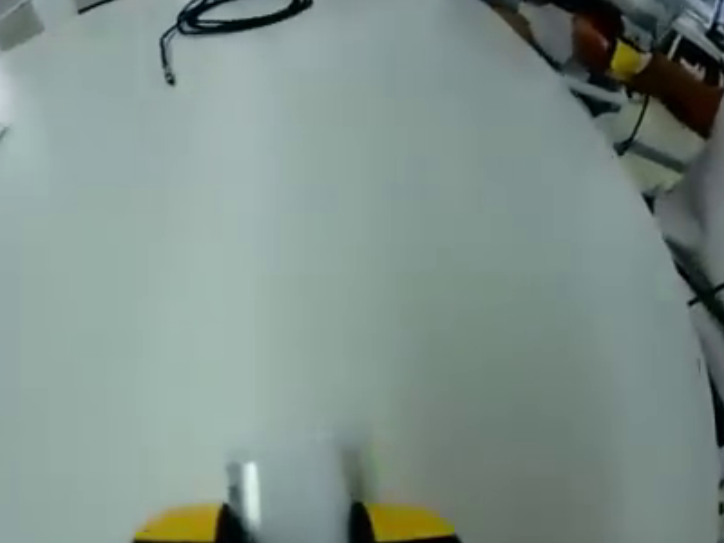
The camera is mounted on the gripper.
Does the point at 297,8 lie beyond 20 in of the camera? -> no
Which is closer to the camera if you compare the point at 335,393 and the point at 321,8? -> the point at 335,393
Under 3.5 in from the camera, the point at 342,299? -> no
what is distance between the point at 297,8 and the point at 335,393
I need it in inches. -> 16.2 in
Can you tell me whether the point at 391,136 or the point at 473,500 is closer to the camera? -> the point at 473,500
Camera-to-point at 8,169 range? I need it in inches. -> 8.8 in
